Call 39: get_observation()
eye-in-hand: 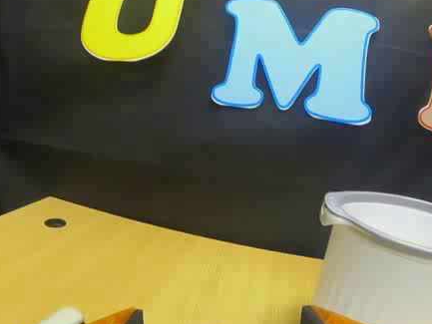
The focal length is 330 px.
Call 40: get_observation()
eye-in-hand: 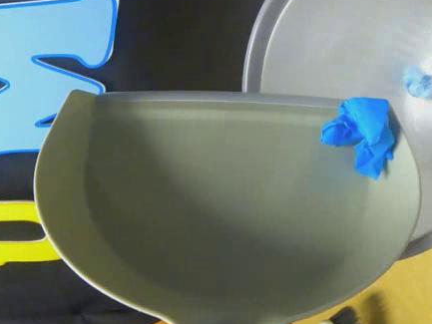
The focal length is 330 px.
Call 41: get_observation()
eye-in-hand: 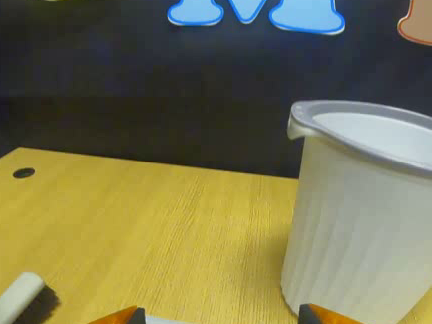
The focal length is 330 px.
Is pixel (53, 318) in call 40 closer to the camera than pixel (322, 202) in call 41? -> no
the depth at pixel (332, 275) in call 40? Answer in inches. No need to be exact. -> about 5 inches
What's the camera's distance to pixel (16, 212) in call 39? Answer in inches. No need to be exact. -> about 26 inches
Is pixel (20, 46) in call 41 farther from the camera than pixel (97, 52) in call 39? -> no
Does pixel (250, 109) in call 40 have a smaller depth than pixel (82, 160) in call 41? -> yes
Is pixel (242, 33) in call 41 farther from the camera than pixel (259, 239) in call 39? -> no
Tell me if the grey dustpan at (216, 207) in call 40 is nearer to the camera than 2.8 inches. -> no
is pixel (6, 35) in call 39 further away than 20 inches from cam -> yes
